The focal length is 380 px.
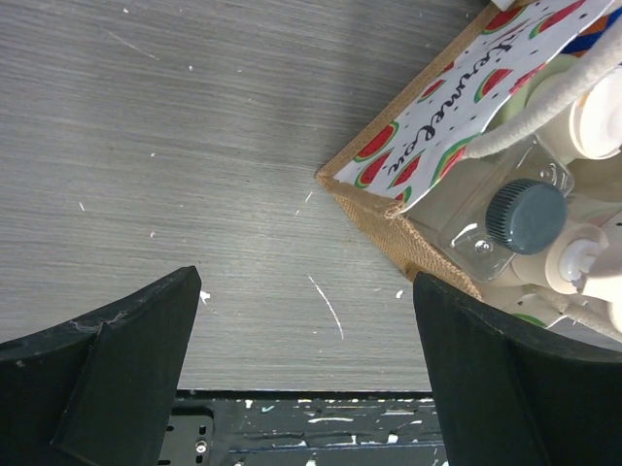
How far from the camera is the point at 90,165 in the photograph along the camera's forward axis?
0.29 m

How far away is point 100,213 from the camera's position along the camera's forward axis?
0.30m

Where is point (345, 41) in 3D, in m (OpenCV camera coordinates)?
(0.028, -0.156, 0.305)

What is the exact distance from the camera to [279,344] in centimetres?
36.9

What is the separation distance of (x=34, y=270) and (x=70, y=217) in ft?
0.18

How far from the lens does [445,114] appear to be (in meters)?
0.25

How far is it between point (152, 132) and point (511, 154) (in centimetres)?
25.0

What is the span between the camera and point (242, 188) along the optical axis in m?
0.32

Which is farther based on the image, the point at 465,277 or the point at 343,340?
the point at 343,340

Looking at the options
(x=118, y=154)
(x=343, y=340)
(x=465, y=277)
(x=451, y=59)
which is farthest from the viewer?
(x=343, y=340)

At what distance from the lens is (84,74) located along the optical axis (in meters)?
0.27

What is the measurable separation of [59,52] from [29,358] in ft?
0.94

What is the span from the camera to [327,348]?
0.38 meters

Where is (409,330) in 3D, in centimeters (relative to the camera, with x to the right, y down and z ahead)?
(10.3, 10.0, 39.7)

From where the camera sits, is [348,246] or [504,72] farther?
[348,246]

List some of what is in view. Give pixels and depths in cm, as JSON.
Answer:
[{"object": "table", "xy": [194, 145], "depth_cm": 30.3}]

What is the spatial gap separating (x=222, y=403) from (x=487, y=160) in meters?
0.33

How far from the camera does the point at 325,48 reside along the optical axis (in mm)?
303
